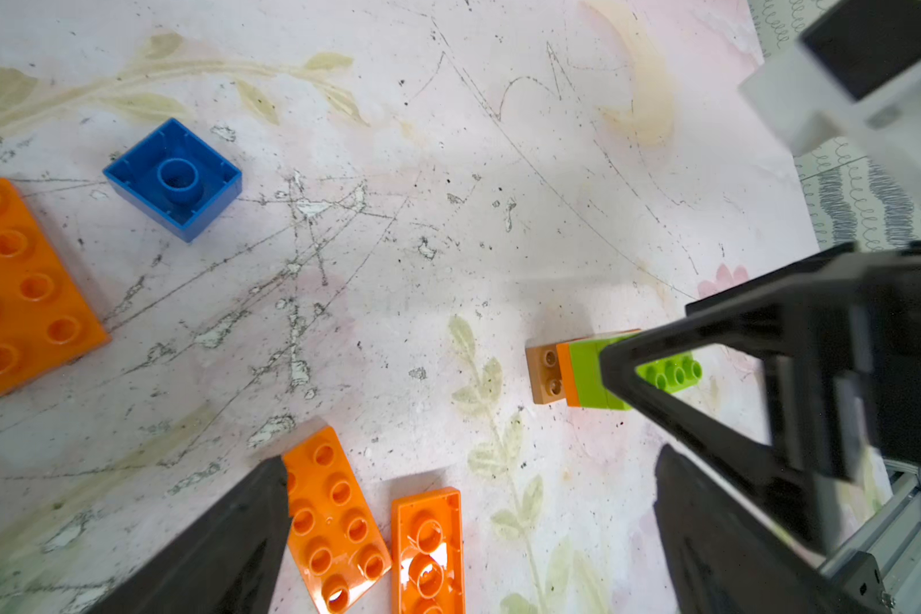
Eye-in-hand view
Input: In pixel coordinates with the origin at the top-left and y increasing downward, which has the smaller y value: the studs-up orange brick near (18, 321) or the blue square near (174, 178)?
Output: The blue square.
Input: If someone slid the blue square near (174, 178) farther out on the gripper's same side, would it move left or right as seen by the camera?
Output: Left.
Input: If a scanner moves across this frame left to right, which of the blue square near (174, 178) or the studs-up orange brick near (18, 321) gets scanned earlier?
Output: The studs-up orange brick.
Input: Would the blue square near (174, 178) have a bigger row number than the studs-up orange brick near (18, 321) in an image array where row 0 is the top?
Output: No.
